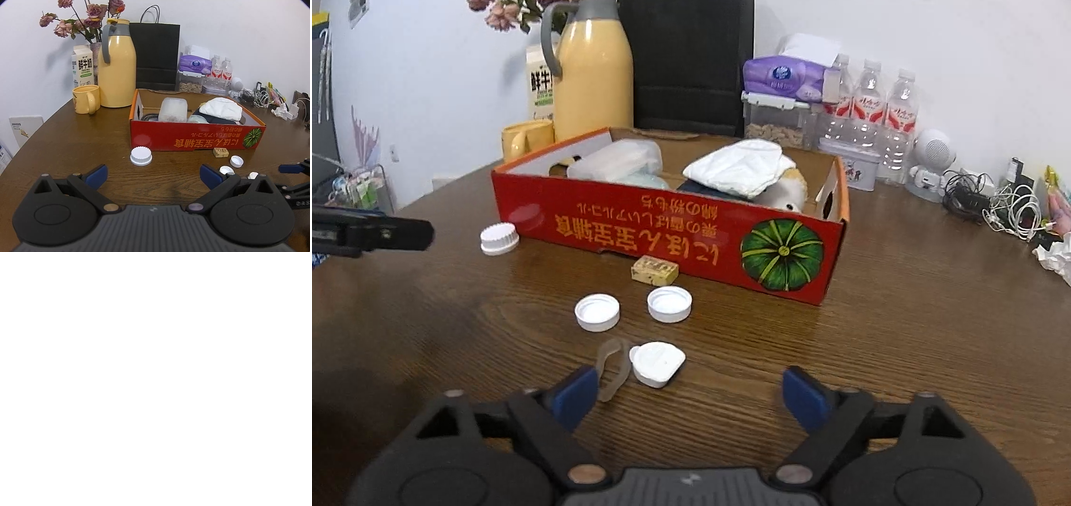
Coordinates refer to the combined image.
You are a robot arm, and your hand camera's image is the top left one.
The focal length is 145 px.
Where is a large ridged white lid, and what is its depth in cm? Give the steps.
Location: (141, 156)
Edge pixels: (129, 156), (152, 156)
Span in the image = 152 - 129 = 23 px
Actual span ≈ 4.1 cm
Depth = focal length · actual span / span in the image = 145 · 4.1 / 23 = 25.8 cm
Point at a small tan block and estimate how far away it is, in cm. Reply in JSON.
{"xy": [221, 152], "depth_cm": 28.5}
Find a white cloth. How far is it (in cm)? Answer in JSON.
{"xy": [221, 110], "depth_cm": 34.1}
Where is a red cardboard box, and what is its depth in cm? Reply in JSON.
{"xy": [195, 136], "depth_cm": 28.1}
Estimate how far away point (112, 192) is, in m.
0.20
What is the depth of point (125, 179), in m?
0.23
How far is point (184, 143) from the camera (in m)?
0.29
